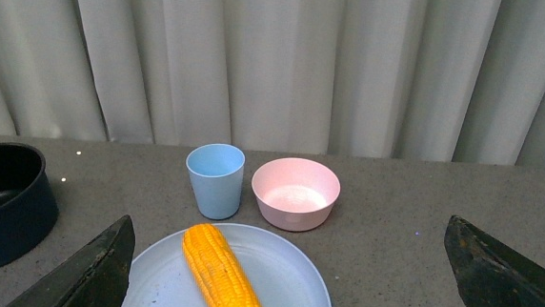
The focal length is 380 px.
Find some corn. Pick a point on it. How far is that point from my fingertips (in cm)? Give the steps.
Where the fingertips would meet: pixel (281, 225), depth ≈ 10.0 cm
Corn: pixel (226, 288), depth ≈ 36.6 cm
Forward = object depth − fingertip depth = 36.6 − 10.0 = 26.6 cm
Right of the fingertips ≈ -3.2 cm
Down from the fingertips ≈ 12.1 cm
Total distance = √(forward² + right² + down²) = √(26.6² + (-3.2)² + 12.1²) = 29.4 cm
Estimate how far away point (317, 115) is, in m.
0.638
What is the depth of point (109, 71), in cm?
60.9
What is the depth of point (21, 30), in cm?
60.9
